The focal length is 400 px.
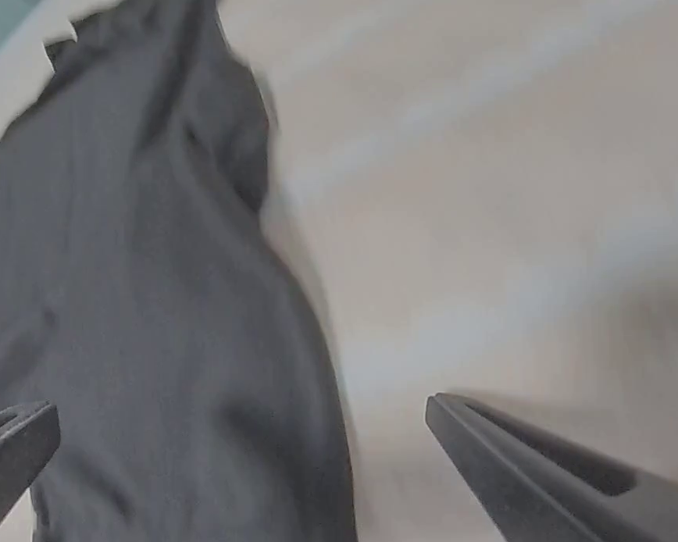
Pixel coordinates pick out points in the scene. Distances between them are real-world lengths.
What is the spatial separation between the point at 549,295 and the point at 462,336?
26 millimetres

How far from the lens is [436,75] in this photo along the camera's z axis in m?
0.15

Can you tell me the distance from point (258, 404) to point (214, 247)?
0.201ft

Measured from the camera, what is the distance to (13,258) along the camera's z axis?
0.779 ft

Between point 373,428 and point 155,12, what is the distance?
1.166 ft

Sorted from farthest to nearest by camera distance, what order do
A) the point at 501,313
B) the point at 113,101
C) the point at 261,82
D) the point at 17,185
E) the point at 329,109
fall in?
the point at 17,185 > the point at 113,101 > the point at 261,82 > the point at 329,109 > the point at 501,313

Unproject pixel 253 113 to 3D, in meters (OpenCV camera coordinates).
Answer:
(-0.037, -0.072, 0.173)

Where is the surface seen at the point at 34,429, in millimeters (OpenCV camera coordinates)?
(-65, 39, 72)

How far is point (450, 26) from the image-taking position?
0.16m

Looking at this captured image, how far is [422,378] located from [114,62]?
13.78 inches

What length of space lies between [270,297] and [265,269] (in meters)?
0.01

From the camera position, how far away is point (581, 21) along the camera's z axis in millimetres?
133

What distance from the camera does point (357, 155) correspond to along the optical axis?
154 millimetres

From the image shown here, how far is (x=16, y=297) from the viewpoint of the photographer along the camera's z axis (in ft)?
0.70

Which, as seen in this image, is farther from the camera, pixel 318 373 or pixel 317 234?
pixel 317 234

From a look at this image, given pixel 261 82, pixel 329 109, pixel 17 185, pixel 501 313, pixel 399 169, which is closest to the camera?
pixel 501 313

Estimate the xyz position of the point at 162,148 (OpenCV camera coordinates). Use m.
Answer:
(-0.089, -0.062, 0.188)

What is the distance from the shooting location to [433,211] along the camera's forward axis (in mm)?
133

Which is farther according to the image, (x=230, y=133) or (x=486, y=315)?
(x=230, y=133)

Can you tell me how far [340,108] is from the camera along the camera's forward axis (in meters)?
0.17

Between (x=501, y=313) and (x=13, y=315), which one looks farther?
(x=13, y=315)

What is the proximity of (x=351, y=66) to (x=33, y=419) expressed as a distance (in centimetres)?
18.0

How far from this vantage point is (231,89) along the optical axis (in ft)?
0.59
